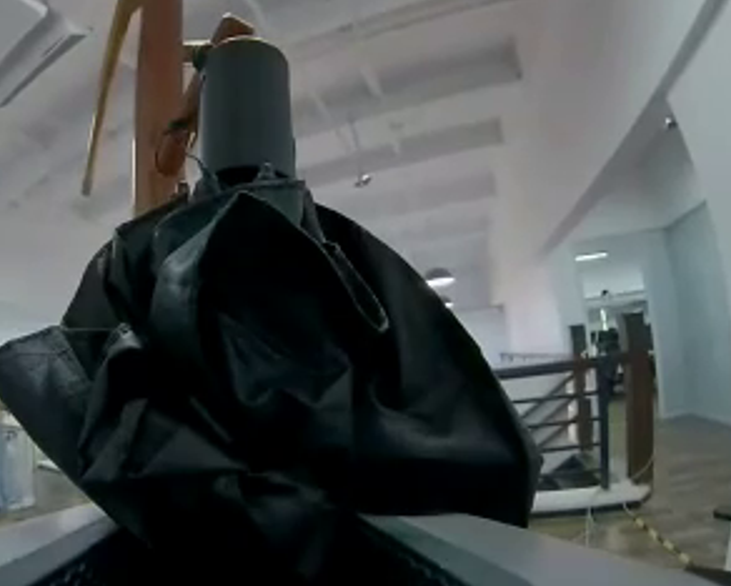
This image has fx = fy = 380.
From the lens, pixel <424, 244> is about 520.0 centimetres away.
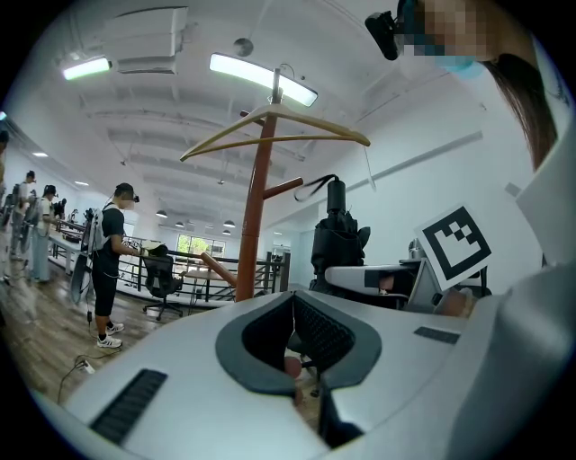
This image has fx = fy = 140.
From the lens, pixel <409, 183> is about 105.0 centimetres away.
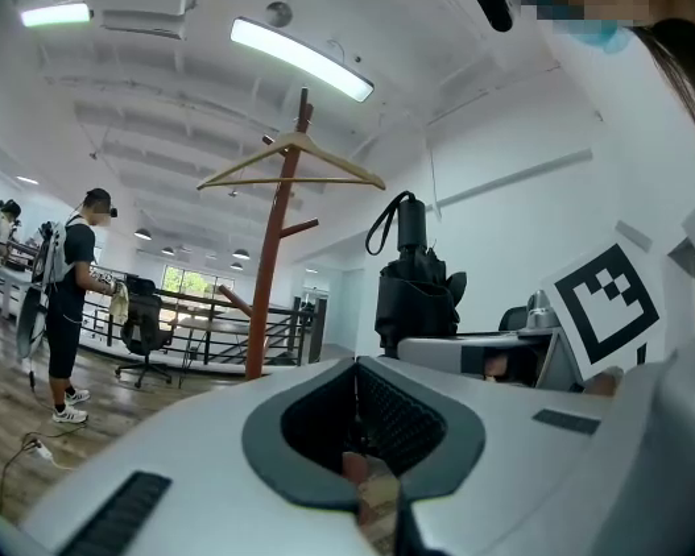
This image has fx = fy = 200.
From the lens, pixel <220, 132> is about 237.7 centimetres away.
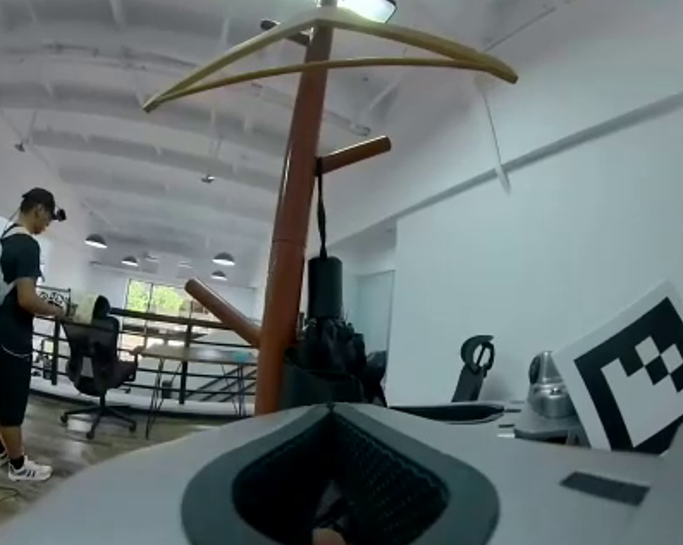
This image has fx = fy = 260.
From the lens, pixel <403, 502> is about 6.1 centimetres away.
